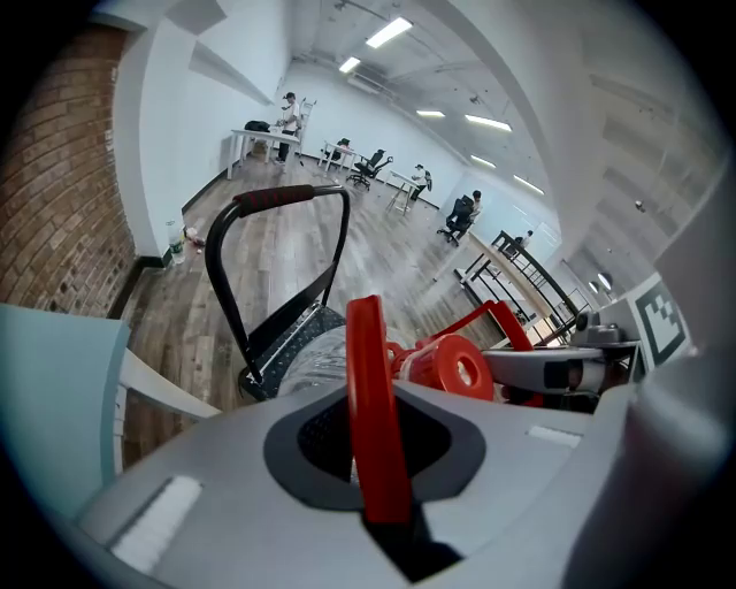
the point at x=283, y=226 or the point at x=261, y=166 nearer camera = The point at x=283, y=226
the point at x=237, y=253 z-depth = 1.14 meters
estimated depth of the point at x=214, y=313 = 0.80 meters
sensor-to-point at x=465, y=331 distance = 1.67 meters
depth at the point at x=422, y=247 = 2.80 meters
